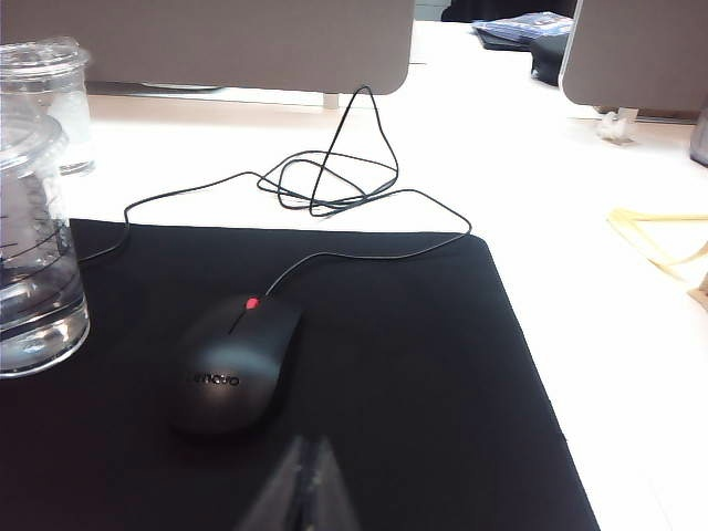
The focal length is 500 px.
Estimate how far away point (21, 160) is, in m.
0.224
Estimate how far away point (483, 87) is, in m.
0.800
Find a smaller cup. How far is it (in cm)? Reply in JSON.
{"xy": [42, 71], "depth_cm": 41.5}
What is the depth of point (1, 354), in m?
0.264
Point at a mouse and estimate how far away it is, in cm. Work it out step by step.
Pixel: (229, 354)
Endpoints: (175, 347), (277, 380)
Size in pixels = sqrt((277 - 175)^2 + (380 - 347)^2) = 107 px
Actual size ≈ 5.8 cm
Depth = focal length * actual size / size in pixels = 500 * 5.8 / 107 = 27.1 cm
